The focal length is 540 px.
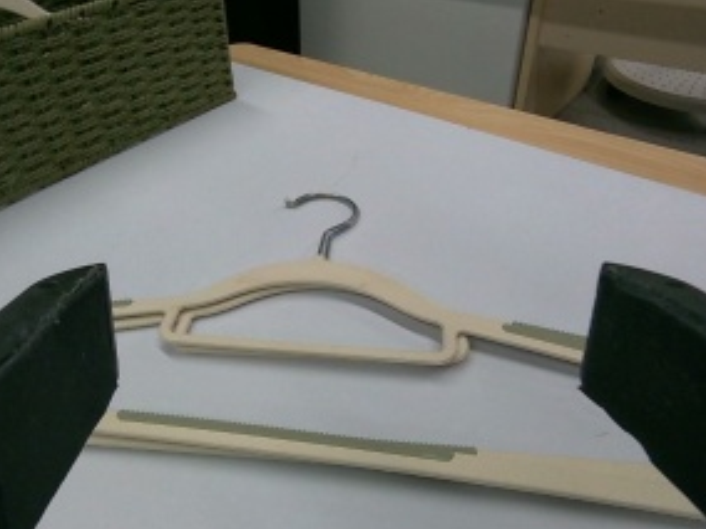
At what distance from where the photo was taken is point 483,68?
151.1 cm

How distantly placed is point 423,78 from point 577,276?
1.408m

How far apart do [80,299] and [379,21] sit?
1.660 m

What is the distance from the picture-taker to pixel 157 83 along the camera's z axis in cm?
45.0

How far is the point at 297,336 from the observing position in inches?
11.28

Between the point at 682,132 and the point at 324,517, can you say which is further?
the point at 682,132

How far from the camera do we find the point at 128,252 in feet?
1.129

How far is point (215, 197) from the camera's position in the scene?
393mm

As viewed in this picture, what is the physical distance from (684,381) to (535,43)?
1.521 metres

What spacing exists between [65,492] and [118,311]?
10.4 centimetres

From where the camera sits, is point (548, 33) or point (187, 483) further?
point (548, 33)

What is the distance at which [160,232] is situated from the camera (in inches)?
14.15

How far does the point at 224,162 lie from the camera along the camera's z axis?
1.414ft

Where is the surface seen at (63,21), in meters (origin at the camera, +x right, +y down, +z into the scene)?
(-0.210, -0.177, 0.368)

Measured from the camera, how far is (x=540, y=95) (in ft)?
5.240

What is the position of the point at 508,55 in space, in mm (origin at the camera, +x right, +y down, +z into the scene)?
(407, -553, 1460)
